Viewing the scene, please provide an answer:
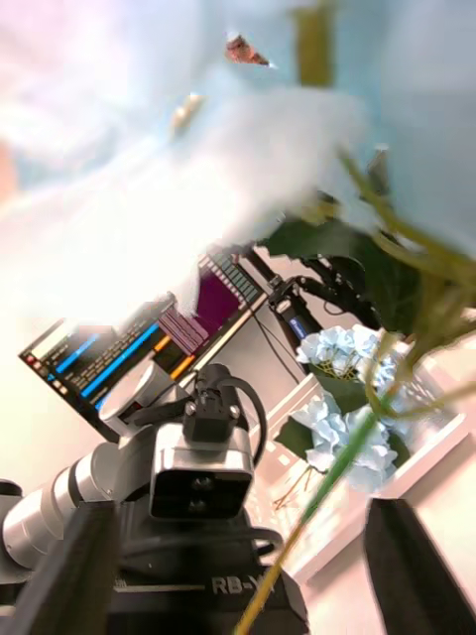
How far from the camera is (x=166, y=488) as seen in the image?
16.4cm

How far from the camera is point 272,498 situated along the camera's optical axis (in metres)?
0.713

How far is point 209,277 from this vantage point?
2106 mm

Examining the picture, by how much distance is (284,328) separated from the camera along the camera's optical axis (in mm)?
1166

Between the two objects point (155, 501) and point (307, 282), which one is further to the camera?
point (307, 282)

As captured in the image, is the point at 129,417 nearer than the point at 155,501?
No

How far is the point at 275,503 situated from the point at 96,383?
4.277 feet

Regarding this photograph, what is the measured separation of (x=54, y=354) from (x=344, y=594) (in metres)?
1.598

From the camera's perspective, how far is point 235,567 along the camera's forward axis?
0.188m

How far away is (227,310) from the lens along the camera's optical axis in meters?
2.108

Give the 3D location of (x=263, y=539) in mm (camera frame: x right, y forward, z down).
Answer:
(16, 206, 117)

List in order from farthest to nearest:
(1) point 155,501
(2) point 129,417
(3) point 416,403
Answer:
(3) point 416,403, (2) point 129,417, (1) point 155,501

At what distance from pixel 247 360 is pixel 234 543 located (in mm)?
2179

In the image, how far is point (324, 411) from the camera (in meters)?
0.526

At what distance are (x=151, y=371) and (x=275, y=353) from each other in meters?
2.078

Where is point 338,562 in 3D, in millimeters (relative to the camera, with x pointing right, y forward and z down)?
(141, 514, 324)

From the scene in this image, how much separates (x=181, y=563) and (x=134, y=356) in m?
1.760

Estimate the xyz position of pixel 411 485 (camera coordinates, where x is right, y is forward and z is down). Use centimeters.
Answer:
(23.8, 51.6, 22.3)

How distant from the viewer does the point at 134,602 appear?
164 mm

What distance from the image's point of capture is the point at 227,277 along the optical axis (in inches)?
84.56

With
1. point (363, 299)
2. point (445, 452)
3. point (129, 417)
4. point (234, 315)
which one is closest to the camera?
point (129, 417)

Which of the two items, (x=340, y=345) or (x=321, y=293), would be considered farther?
(x=321, y=293)

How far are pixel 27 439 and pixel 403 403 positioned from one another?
228.5 cm
